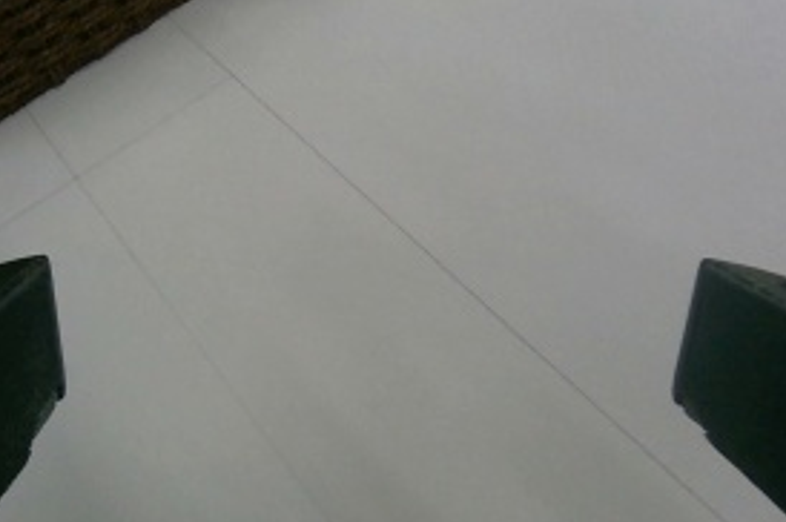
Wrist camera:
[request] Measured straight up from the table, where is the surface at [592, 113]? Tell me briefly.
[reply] It's 0.0 centimetres up.
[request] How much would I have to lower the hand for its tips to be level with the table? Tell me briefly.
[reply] The drop is 11.7 centimetres.
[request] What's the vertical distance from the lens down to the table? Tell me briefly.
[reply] It's 21.7 centimetres up.
